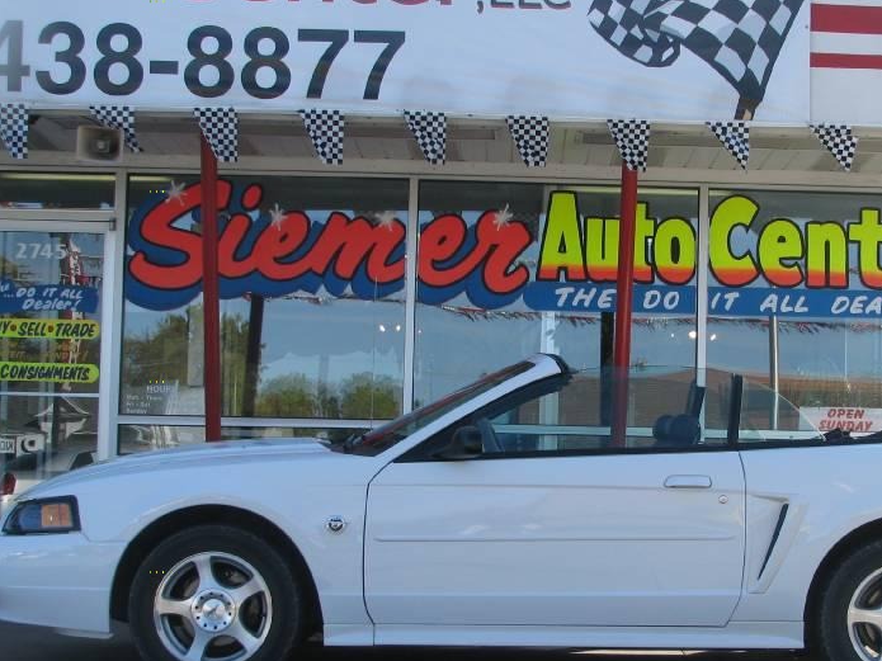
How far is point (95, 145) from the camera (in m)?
9.16
